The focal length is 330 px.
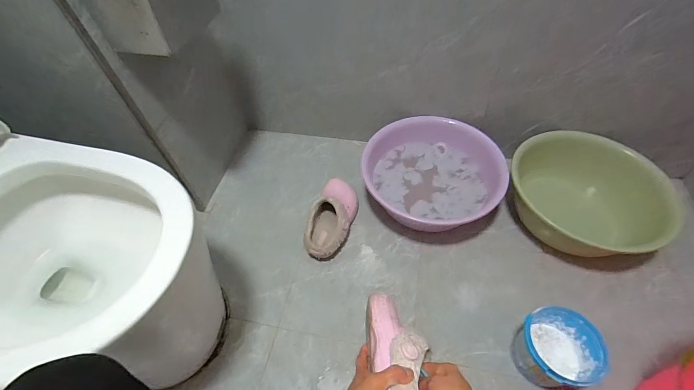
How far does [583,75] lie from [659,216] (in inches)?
14.53

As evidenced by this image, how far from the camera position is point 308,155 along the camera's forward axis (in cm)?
105.3

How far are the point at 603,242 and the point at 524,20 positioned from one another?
588 mm

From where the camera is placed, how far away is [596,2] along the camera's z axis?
0.644m

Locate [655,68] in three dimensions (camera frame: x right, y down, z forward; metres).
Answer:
(0.683, -0.279, 0.723)

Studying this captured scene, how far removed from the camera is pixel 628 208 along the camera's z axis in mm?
791

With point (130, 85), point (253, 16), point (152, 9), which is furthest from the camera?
point (253, 16)

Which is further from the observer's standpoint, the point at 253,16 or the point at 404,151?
the point at 404,151

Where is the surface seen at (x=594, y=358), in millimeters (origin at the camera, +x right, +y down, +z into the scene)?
(448, 295, 590)

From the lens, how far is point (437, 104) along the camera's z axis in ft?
2.949

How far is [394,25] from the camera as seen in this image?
776mm

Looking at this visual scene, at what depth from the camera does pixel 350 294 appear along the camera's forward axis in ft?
2.501

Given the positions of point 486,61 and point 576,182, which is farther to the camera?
point 576,182

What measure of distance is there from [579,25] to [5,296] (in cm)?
119.2

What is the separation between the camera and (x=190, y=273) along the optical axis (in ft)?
1.814

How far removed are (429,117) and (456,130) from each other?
83 mm

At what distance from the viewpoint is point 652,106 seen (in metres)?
0.821

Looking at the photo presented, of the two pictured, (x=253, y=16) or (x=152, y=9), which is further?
(x=253, y=16)

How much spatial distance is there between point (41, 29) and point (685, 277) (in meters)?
1.406

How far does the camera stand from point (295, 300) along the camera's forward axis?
772mm

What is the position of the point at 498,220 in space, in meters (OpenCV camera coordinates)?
(0.407, 0.067, 0.875)

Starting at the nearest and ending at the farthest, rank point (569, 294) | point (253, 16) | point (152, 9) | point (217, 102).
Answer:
point (152, 9), point (569, 294), point (253, 16), point (217, 102)

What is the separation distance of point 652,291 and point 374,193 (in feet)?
2.220
